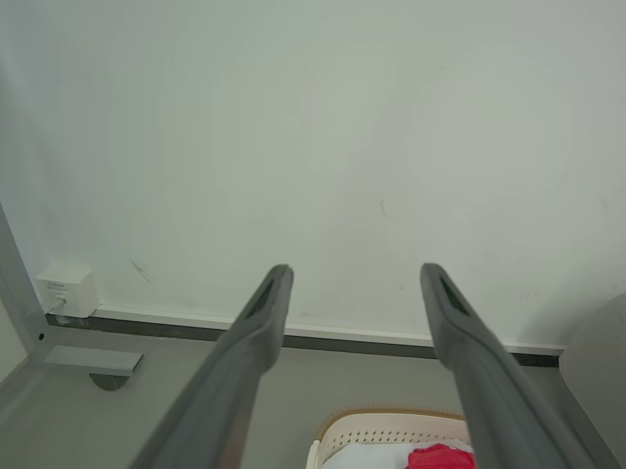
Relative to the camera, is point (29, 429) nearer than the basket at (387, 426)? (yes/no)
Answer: no
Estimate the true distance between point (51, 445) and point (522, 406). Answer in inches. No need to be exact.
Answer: 29 inches
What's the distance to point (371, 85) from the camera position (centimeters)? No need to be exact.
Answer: 49 centimeters
